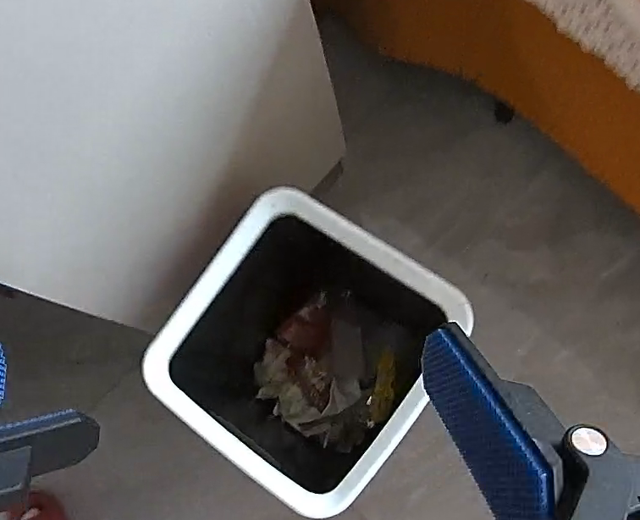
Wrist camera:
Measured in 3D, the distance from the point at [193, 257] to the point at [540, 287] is eighteen inches.
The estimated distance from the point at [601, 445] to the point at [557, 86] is twenty inches.
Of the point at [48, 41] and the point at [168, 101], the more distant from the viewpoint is the point at [168, 101].
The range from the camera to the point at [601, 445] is three inches.
